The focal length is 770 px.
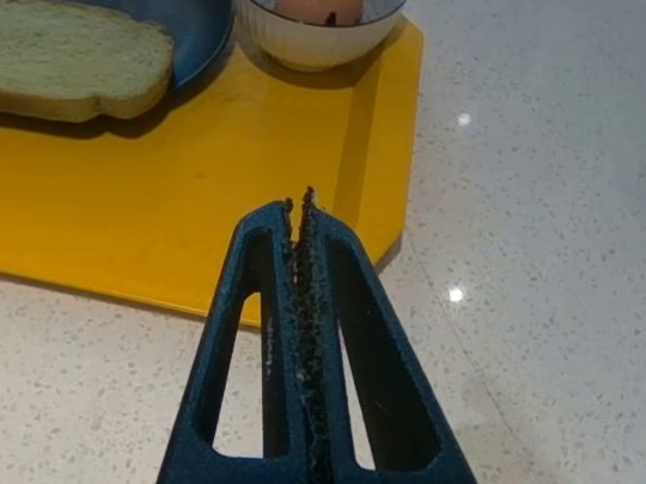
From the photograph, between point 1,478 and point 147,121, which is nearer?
point 1,478

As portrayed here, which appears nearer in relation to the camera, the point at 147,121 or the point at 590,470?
the point at 590,470

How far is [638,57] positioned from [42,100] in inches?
16.28

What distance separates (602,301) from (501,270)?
0.184ft

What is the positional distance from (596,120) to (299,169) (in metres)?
0.206

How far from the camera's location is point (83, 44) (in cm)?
46.5

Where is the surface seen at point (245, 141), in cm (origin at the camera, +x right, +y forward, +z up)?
(-4.9, 47.2, 6.1)

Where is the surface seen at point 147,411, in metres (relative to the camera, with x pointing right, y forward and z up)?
(-0.085, 0.359, -0.083)

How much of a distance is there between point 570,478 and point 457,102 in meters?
0.253

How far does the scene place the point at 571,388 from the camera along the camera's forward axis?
40.6cm

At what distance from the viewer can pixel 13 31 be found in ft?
1.519

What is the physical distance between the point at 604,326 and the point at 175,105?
282 mm

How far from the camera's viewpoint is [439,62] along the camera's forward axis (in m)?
0.546

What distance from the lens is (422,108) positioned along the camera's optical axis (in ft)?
1.695

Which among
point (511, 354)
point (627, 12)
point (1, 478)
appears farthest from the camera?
point (627, 12)

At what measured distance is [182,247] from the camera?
0.418 meters

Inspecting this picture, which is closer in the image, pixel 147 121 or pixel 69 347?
pixel 69 347

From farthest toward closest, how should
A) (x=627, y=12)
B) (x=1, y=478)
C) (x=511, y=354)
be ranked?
(x=627, y=12) → (x=511, y=354) → (x=1, y=478)

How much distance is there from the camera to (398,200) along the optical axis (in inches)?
16.63

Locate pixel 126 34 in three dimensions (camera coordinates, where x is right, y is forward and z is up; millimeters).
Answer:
(-126, 478, 132)

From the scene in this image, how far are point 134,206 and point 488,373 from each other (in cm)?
21.3

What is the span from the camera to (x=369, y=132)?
0.453 meters

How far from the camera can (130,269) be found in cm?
40.5
